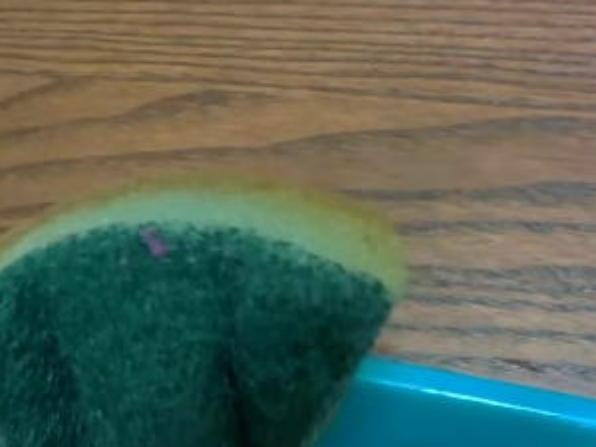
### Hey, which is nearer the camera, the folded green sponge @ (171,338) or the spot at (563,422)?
That would be the folded green sponge @ (171,338).

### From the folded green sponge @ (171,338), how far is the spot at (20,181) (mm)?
Close to 123 millimetres.

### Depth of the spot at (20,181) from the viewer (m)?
Roughly 0.170 metres from the viewpoint.

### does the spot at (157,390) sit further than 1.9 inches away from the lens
yes

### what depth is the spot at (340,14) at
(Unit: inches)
Depth: 7.6 inches.

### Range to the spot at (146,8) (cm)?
The depth is 20.5 centimetres.

